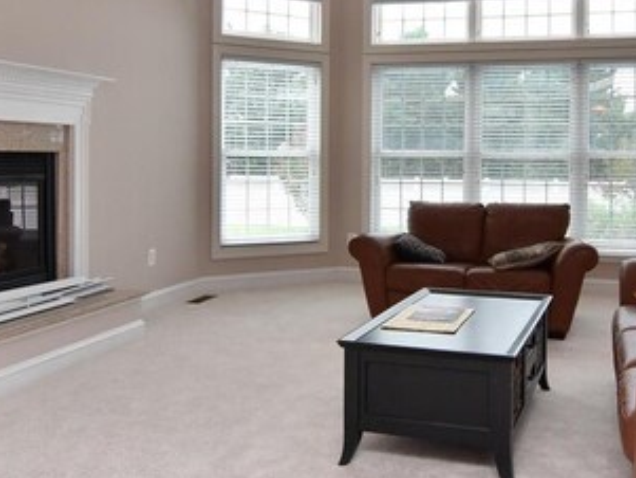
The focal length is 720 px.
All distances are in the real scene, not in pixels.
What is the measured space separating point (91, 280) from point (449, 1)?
12.3 ft

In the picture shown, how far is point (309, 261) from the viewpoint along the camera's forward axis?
669cm

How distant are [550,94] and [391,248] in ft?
7.21

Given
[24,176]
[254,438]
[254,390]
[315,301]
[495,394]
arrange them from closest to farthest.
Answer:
[495,394]
[254,438]
[254,390]
[24,176]
[315,301]

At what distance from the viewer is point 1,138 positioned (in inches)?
170

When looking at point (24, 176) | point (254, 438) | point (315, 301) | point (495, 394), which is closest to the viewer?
point (495, 394)

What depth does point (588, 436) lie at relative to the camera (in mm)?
3056

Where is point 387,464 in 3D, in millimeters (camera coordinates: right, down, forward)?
(283, 866, 2887)

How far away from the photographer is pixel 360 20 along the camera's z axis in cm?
643

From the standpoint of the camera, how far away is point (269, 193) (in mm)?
6464

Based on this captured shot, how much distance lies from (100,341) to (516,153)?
144 inches

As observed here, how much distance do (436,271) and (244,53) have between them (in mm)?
2676

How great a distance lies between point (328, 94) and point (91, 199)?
2405mm

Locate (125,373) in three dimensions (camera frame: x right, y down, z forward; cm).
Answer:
(-103, 72, 420)

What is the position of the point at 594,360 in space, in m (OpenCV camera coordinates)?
(1.63, 0.71, 4.14)

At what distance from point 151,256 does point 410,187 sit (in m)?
2.31

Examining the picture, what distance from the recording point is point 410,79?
6.39m

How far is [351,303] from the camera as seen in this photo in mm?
5842

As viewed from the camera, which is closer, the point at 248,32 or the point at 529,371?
the point at 529,371

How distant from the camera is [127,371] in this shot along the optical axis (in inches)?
167

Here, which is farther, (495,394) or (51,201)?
(51,201)

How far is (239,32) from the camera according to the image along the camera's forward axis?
6.20 metres
